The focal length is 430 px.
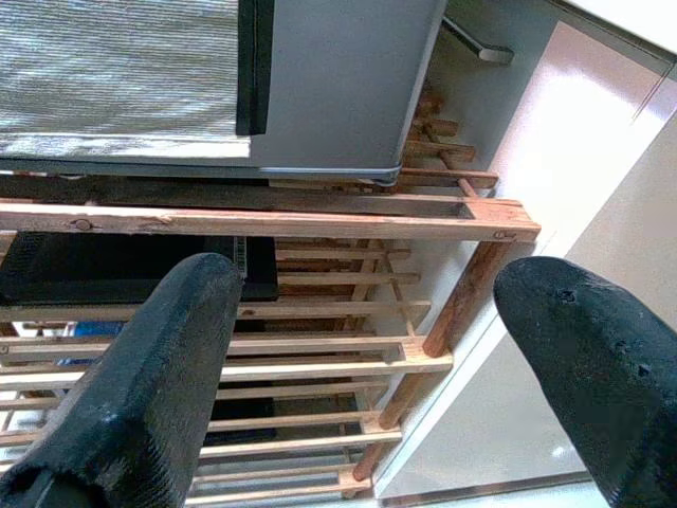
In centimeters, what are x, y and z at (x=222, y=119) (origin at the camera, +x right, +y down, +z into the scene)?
(-6.4, -7.1, 23.6)

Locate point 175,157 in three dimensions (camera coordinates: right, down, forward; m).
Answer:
(-0.094, -0.053, 0.246)

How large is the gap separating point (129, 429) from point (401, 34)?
0.711 ft

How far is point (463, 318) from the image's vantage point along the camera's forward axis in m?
0.422

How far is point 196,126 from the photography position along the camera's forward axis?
0.778 ft

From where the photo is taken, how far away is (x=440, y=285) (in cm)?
47.1

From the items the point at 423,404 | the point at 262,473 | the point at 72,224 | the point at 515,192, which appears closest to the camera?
the point at 72,224

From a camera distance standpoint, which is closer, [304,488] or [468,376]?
[468,376]

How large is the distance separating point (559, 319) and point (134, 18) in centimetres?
21.6

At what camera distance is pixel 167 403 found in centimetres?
6.2

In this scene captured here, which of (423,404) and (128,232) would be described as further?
(423,404)

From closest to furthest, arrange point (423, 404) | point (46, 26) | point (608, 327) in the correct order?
point (608, 327) → point (46, 26) → point (423, 404)

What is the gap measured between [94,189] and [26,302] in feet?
0.654

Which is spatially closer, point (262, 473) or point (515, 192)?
point (515, 192)

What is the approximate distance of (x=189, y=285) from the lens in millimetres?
80

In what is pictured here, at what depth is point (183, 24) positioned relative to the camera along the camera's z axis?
0.202 metres

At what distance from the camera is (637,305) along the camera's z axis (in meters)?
0.071

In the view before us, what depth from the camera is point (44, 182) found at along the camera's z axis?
25.9cm

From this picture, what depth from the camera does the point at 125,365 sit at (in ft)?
0.198

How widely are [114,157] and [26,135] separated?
4.3cm

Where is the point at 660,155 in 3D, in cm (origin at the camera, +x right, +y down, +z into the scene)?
(17.2, -5.0, 22.8)

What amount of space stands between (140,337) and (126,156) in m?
0.210

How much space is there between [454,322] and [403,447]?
0.271 m
